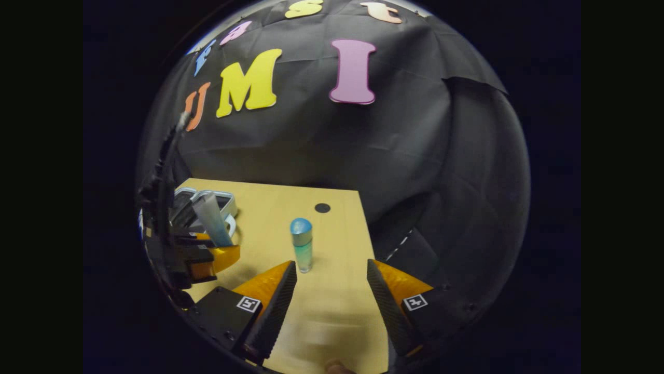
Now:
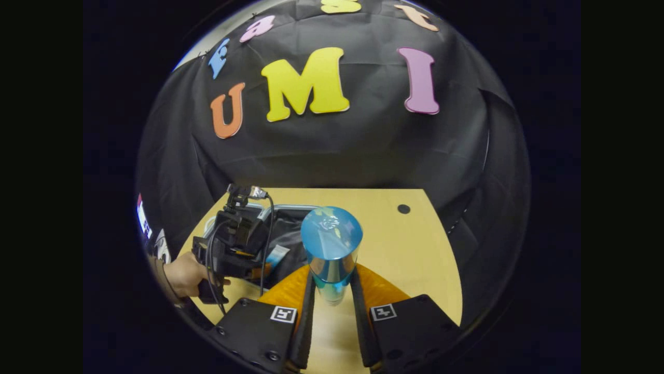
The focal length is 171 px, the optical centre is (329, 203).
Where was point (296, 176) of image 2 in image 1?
[233, 170]
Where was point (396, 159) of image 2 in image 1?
[324, 155]
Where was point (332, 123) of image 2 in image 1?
[261, 118]
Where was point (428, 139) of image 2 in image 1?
[361, 134]
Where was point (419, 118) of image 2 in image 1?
[350, 110]
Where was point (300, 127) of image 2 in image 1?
[237, 122]
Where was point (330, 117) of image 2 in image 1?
[260, 112]
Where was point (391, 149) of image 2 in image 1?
[318, 144]
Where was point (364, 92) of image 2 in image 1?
[292, 86]
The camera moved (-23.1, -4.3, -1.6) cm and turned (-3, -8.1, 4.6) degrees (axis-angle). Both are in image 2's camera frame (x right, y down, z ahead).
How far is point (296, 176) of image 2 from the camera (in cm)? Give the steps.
Same point in image 1: (233, 170)
Lens distortion: too large to triangulate
Depth by eye ≈ 81.0 cm
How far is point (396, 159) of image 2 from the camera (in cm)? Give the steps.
Same point in image 1: (324, 155)
Lens distortion: too large to triangulate
Depth by eye ≈ 67.0 cm
